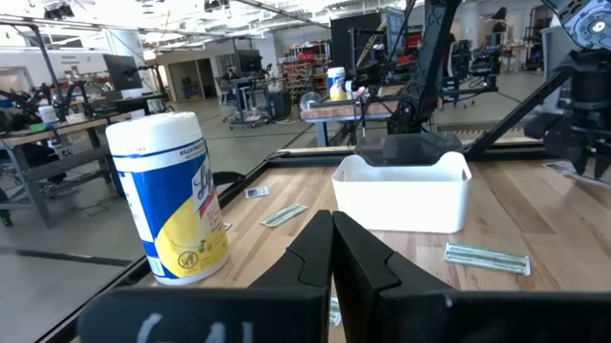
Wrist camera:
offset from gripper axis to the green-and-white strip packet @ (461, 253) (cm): 18 right, 17 down
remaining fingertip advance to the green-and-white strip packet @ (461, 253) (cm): 23
